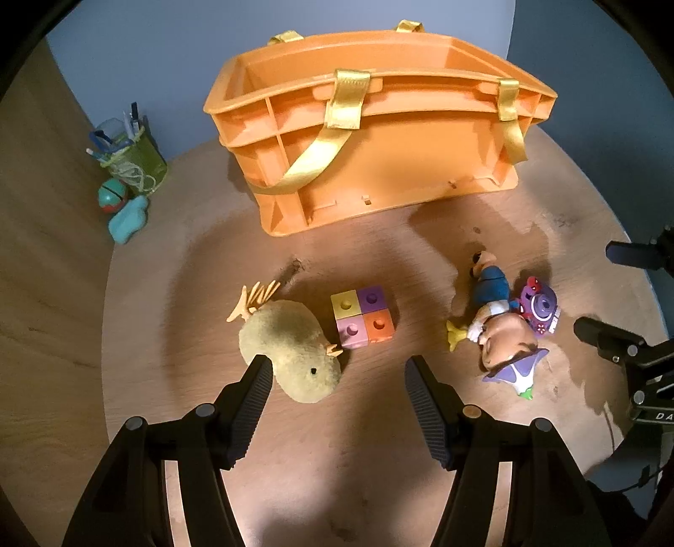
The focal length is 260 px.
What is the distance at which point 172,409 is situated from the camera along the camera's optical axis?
19.1 cm

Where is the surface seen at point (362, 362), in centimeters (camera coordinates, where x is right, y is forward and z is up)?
(2.4, 18.8, -5.9)

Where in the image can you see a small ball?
(112, 196)

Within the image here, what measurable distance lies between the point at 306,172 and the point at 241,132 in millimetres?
53

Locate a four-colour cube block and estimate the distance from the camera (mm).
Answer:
(365, 318), 181 mm

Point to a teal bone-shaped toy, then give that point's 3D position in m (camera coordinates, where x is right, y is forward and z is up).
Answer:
(129, 219), at (-0.302, 0.283, 0.100)

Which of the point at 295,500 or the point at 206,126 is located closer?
the point at 295,500

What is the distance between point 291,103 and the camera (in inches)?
4.95

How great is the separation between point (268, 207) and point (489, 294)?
19.6 centimetres

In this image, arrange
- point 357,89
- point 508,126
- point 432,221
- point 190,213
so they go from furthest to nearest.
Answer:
point 190,213 > point 432,221 > point 508,126 > point 357,89

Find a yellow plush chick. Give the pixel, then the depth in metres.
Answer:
(291,345), 0.153 metres

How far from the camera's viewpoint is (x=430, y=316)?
0.633 ft

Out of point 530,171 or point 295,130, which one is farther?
point 530,171

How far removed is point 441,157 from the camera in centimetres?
19.8

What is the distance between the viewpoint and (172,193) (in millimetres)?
327

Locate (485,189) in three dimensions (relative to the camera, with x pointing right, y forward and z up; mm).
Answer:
(164, 224, 103)

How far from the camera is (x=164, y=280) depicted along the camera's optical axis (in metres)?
0.258

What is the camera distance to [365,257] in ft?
0.738

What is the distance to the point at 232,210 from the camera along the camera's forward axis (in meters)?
0.283

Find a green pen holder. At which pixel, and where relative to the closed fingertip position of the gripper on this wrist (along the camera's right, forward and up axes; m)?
[135, 156], offset (-0.295, 0.132, 0.231)

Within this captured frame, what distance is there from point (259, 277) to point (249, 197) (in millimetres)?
115

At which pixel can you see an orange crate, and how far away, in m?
(379, 156), 0.192 m

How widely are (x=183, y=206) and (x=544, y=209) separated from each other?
47.2cm
